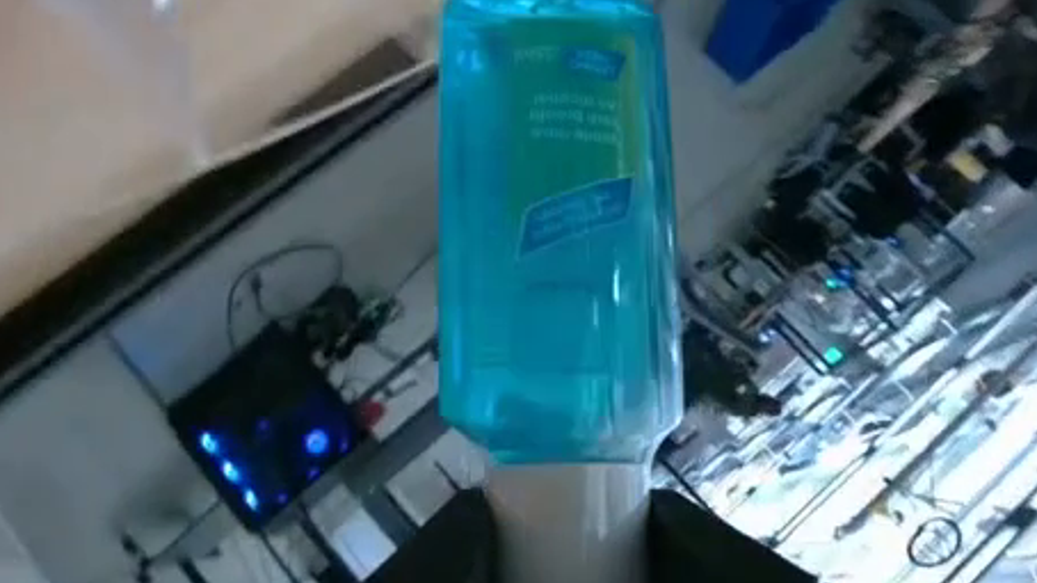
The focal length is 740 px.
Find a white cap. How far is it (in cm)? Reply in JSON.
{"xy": [572, 506], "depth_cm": 9.5}
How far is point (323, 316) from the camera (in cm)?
244.8
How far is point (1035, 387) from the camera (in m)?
3.77
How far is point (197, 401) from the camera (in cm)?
225.8
